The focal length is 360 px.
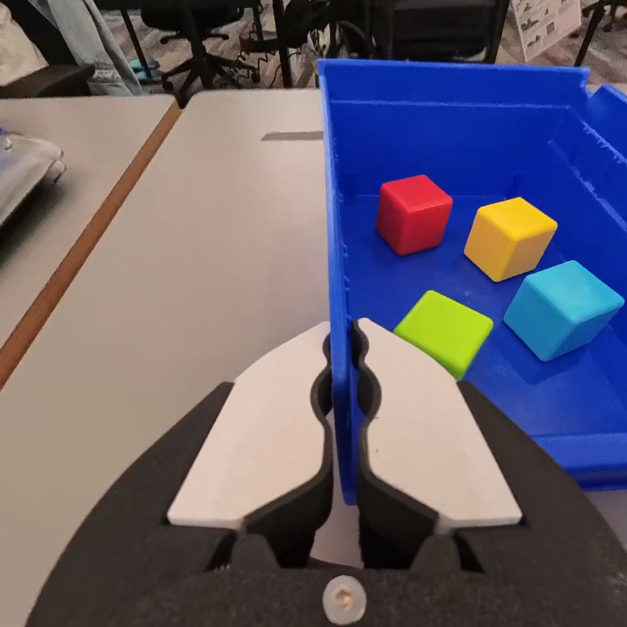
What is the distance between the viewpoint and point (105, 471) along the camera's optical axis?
20.3cm

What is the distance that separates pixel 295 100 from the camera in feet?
1.875

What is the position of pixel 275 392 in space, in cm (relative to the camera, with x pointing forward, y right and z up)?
(9.1, -0.9, -2.1)

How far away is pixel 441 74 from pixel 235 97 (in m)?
0.395

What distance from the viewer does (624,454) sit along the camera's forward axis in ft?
0.387

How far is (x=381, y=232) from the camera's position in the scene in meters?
0.301

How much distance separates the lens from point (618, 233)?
0.740 ft

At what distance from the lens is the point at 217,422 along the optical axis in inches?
3.26

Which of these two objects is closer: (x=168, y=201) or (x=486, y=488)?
(x=486, y=488)

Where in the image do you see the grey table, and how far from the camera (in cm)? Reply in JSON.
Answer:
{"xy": [218, 245], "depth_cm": 33.8}

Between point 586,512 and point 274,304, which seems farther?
point 274,304

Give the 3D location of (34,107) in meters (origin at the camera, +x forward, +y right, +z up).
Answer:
(0.625, -0.411, 0.302)

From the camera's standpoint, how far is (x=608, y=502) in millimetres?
160

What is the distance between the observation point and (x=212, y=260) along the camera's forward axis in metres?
0.325

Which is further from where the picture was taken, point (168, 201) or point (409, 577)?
point (168, 201)

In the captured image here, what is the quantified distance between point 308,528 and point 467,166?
0.342m

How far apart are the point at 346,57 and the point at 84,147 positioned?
6.300ft

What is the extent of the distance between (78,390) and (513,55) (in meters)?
3.886
